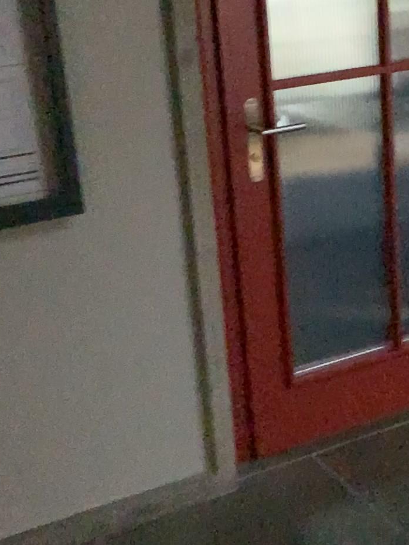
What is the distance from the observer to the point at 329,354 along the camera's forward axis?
2.89m

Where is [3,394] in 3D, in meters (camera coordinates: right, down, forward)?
(-0.50, 0.30, 2.36)

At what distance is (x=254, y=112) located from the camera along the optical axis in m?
2.53

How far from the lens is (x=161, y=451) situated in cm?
261

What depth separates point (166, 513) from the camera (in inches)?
101

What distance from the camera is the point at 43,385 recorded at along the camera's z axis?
7.88 feet

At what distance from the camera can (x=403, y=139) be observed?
3.88 metres

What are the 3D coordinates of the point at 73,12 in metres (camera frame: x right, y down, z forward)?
(-0.30, -0.61, 2.15)

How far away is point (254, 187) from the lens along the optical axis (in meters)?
2.57

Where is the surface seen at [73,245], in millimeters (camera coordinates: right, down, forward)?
(-324, -70, 2338)

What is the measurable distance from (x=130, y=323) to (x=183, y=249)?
0.24 meters

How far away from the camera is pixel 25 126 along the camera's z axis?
222 centimetres

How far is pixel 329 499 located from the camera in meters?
2.58

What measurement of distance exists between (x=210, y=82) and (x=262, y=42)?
240 mm
